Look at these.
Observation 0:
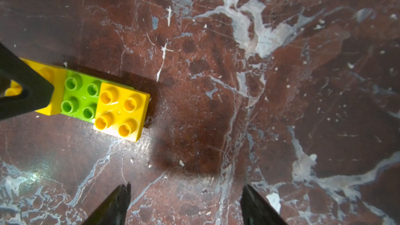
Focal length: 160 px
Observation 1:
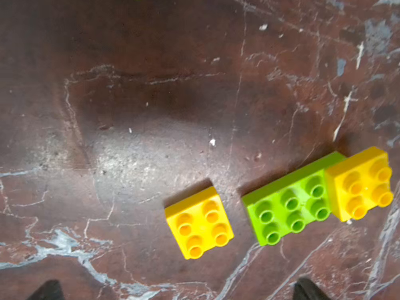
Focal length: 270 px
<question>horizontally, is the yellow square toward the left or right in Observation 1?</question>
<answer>Right.</answer>
